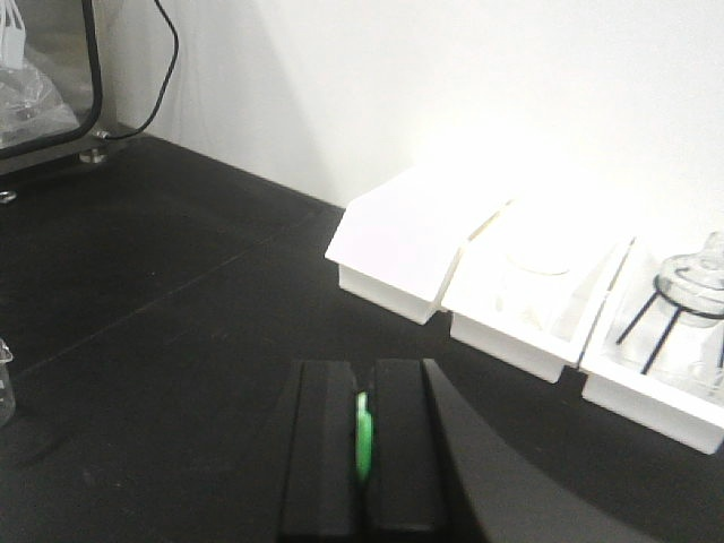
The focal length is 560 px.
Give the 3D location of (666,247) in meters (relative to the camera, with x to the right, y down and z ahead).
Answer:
(0.385, -0.008, 0.710)

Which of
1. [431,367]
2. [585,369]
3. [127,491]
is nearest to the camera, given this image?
[431,367]

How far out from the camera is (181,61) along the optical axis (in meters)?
1.031

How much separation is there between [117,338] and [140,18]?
0.689 m

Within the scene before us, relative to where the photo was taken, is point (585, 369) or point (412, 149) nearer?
point (585, 369)

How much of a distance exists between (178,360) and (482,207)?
1.508ft

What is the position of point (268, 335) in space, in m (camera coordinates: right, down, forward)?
(-0.106, 0.095, 0.646)

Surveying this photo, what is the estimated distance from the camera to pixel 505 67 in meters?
0.734

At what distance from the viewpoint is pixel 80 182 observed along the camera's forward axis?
0.928 meters

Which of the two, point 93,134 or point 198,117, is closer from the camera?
point 93,134

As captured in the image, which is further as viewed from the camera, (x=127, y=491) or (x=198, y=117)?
(x=198, y=117)

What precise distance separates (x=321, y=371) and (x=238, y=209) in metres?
0.817

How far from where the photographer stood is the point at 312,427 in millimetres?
101

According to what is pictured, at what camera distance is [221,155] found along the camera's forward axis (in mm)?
1067

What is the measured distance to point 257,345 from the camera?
62.8 centimetres

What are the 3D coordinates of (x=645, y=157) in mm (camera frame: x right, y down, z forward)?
(348, -117, 688)

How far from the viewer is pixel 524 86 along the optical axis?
28.76 inches

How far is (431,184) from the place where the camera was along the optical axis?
838 mm

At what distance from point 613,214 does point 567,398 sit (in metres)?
0.265

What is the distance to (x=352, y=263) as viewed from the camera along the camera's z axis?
694 millimetres

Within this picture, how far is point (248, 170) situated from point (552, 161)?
553 mm

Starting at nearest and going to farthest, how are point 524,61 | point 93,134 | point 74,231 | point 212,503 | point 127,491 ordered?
point 212,503
point 127,491
point 524,61
point 74,231
point 93,134

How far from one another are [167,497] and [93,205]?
555mm
